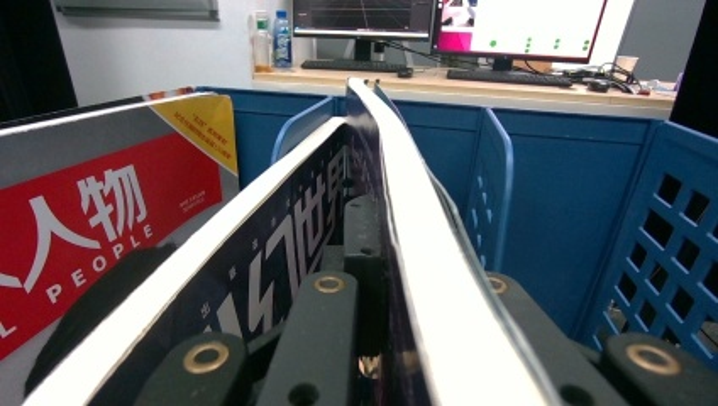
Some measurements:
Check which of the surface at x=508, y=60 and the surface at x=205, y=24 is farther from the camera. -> surface at x=508, y=60
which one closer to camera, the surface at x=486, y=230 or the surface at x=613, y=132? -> surface at x=486, y=230
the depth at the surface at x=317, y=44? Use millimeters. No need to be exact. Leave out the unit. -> 1846
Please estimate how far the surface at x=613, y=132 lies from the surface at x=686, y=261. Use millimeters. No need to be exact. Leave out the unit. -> 68
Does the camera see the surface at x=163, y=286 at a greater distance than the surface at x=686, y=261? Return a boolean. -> false
